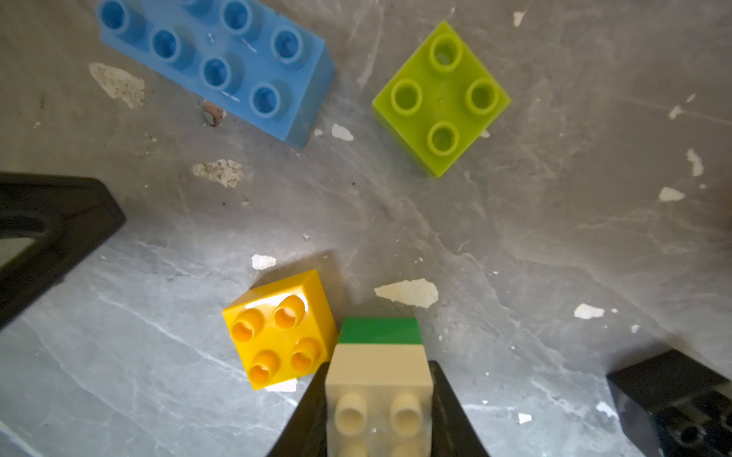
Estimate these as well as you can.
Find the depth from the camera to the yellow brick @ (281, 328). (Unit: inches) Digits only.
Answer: 3.0
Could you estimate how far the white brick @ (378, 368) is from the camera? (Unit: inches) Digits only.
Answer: 2.9
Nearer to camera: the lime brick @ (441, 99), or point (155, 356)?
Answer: lime brick @ (441, 99)
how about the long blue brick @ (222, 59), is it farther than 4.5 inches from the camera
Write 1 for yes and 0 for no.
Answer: 0
